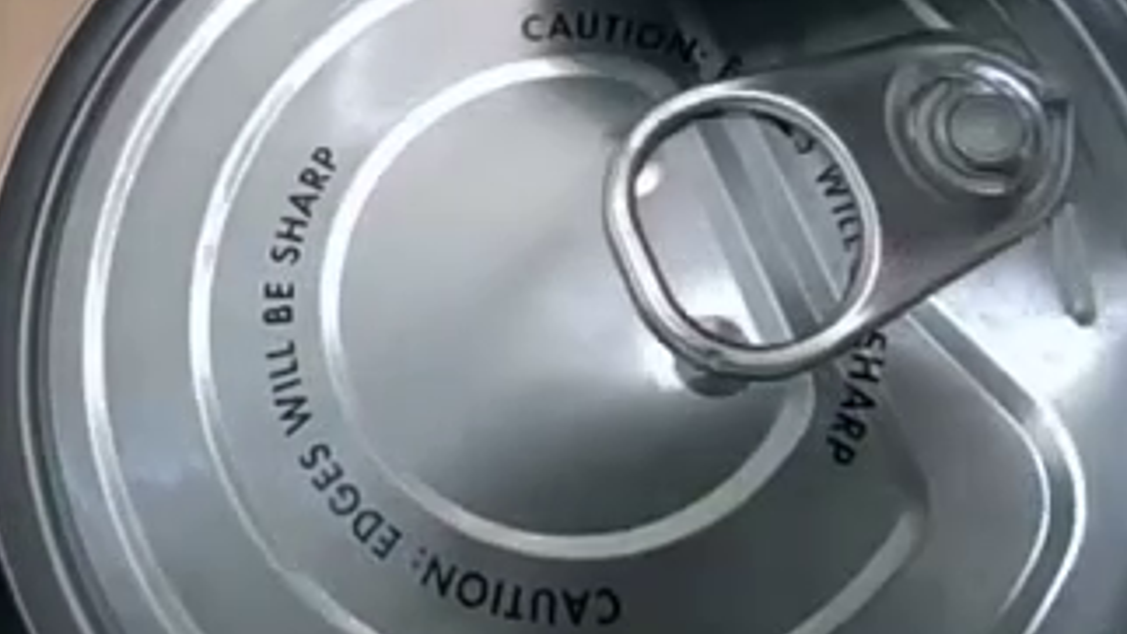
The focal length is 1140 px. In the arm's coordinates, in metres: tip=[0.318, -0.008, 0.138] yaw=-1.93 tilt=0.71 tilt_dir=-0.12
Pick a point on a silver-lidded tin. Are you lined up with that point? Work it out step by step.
Silver-lidded tin: at (474, 551)
Going straight down, the gripper lands at: (576, 398)
Error right in the picture ≈ -0.003 m
Error up in the picture ≈ -0.015 m
Picture right, in the arm's axes = (cos(yaw), sin(yaw)) = (cos(-1.93), sin(-1.93)) = (-0.352, -0.936)
Picture up, in the arm's axes = (-sin(yaw), cos(yaw)) = (0.936, -0.352)
Move = error right × picture right + error up × picture up = -0.003 × (-0.352, -0.936) + (-0.015) × (0.936, -0.352) = (-0.013, 0.008) m
New position = tip + move = (0.318, -0.008) + (-0.013, 0.008) = (0.305, 0.000) m
Distance to move = √((-0.013)² + 0.008²) = 0.015 m
Lined up (within 0.02 m)? 0.015 < 0.02, so yes
